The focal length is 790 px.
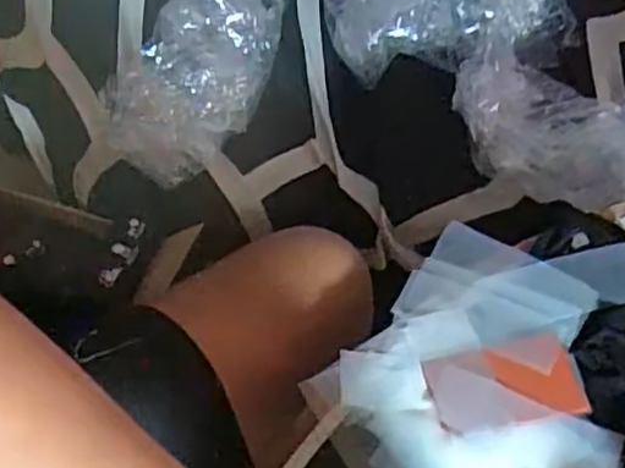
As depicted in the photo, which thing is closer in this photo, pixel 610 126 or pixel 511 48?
pixel 610 126

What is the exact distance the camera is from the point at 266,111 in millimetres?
995

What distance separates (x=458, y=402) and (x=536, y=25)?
0.659m

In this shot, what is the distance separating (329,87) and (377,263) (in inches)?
9.51

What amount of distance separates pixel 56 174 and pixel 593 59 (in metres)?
0.726

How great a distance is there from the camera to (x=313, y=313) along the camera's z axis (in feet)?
1.948

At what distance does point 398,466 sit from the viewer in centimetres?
46.9

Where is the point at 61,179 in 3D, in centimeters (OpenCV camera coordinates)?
(-34.0, -7.4, 104.6)

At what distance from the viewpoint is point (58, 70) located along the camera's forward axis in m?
1.024

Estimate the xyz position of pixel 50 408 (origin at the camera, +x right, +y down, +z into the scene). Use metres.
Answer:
(-0.110, 0.074, 0.330)

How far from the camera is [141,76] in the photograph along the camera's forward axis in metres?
0.954

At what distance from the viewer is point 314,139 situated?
98.6 cm

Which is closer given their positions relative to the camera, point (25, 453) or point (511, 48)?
point (25, 453)

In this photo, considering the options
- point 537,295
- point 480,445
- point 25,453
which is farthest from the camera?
point 537,295

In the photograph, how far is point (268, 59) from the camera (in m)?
1.009

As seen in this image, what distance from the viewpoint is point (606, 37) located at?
1048 mm

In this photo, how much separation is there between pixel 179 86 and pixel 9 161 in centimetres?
32.8

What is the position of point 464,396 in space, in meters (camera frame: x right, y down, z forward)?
(0.089, 0.096, 0.483)

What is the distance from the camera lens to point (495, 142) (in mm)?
916

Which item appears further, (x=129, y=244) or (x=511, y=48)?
(x=511, y=48)

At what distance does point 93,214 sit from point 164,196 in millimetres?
105

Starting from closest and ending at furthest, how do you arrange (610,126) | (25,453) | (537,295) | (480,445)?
(25,453), (480,445), (537,295), (610,126)

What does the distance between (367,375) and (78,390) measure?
21.0 cm
